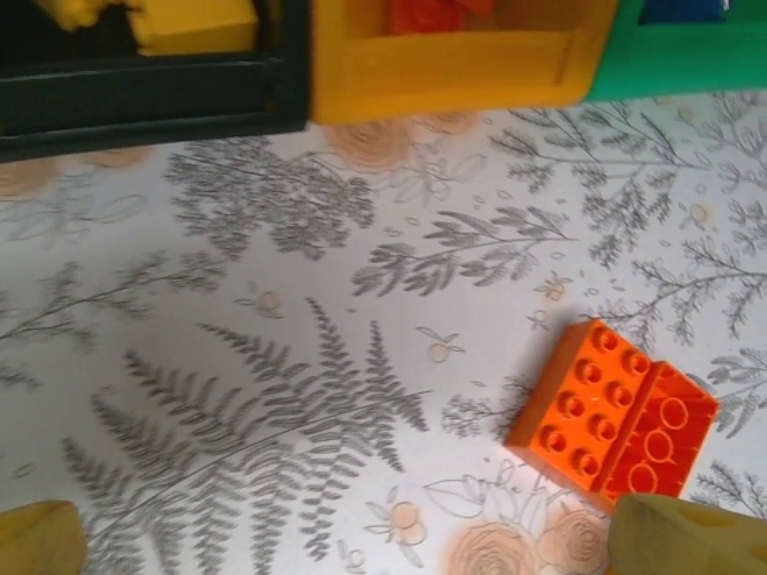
Operator: From the middle of the image, which direction, left or right, should a sideways sweep go so that it meets the orange-yellow bin near column 531, row 55 on its way to the border?
Robot: Right.
Operator: If you guide a person facing the camera toward the red-orange lego near column 611, row 423 by clock directions, with 12 straight ahead, is it closer to 3 o'clock or 9 o'clock?
Robot: 9 o'clock.
